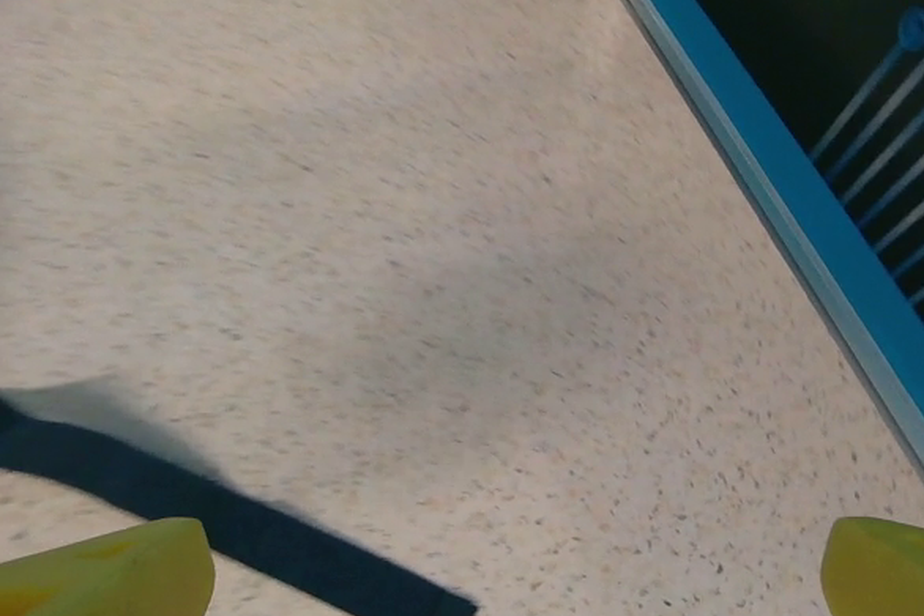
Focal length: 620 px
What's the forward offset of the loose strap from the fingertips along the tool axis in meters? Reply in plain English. 0.120 metres from the fingertips.
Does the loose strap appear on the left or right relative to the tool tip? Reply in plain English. Going by the photo, left.
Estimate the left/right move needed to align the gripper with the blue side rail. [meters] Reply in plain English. Something like 0.190 metres to the right.
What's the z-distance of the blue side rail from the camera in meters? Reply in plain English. About 0.360 metres.
